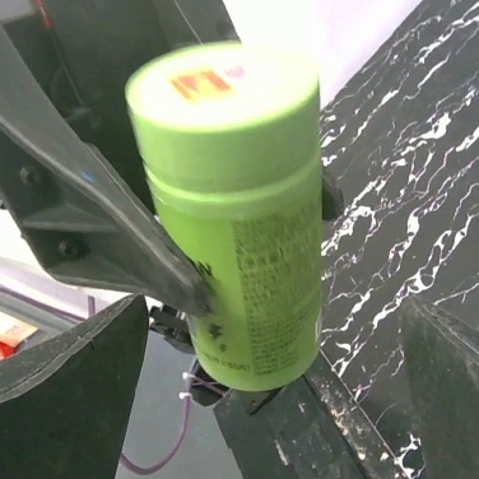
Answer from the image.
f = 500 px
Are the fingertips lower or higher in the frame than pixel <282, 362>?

The fingertips are higher in the frame.

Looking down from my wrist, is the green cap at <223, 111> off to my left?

Yes

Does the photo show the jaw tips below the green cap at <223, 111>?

Yes.

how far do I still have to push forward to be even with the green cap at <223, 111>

Still 0.015 meters.

